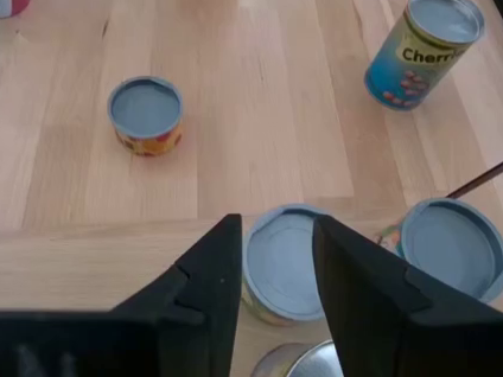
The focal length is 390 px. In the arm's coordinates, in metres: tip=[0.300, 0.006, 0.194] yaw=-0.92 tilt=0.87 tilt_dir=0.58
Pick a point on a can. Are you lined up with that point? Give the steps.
Can: at (438, 27)
Spot straight below the gripper: (230, 321)
Offset right in the image ≈ 0.163 m
Offset up in the image ≈ 0.219 m
Image right, in the arm's axes = (cos(yaw), sin(yaw)) = (cos(-0.92), sin(-0.92)) = (0.606, -0.796)
Image up, in the arm's axes = (-sin(yaw), cos(yaw)) = (0.796, 0.606)
Move = offset right * image right + offset up * image up = 0.163 * (0.606, -0.796) + 0.219 * (0.796, 0.606) = (0.273, 0.003) m
Target = tip + move = (0.300, 0.006) + (0.273, 0.003) = (0.573, 0.009) m
Distance to move = sqrt(0.273^2 + 0.003^2) = 0.273 m
Lined up (within 0.02 m)? 0.273 >= 0.02, so no
